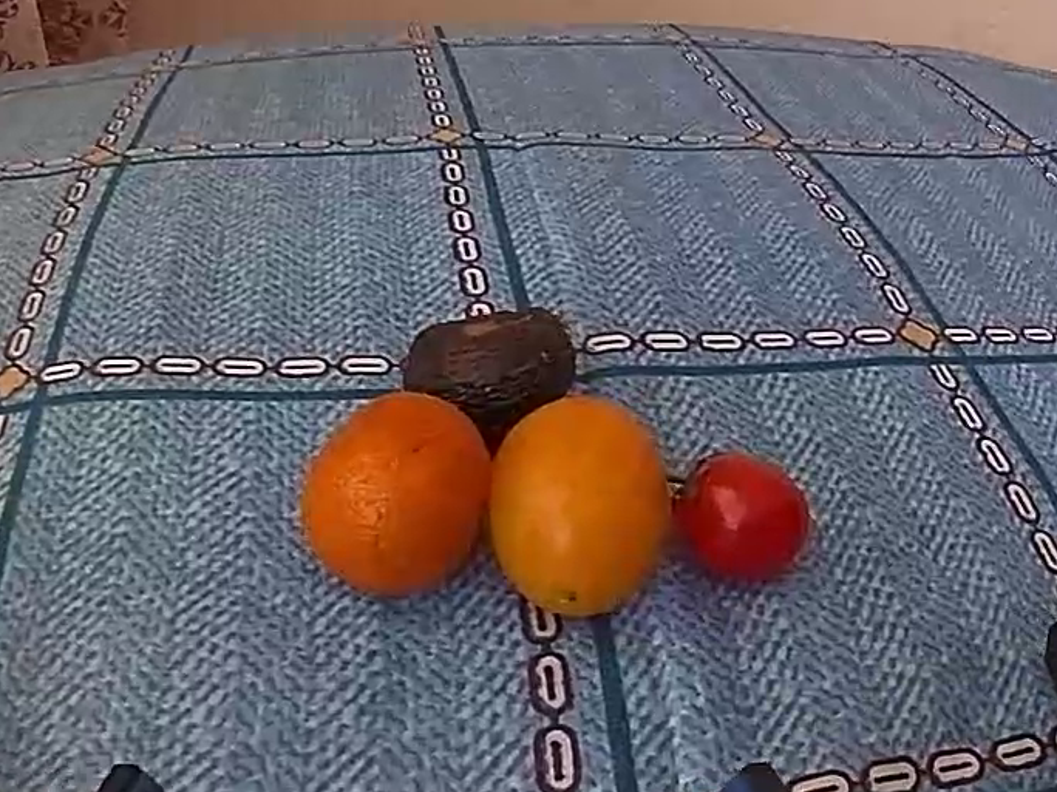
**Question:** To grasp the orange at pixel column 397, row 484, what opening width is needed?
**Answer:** About 3.4 centimetres

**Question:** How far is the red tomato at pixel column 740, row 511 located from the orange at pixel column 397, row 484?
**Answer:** About 6.6 centimetres

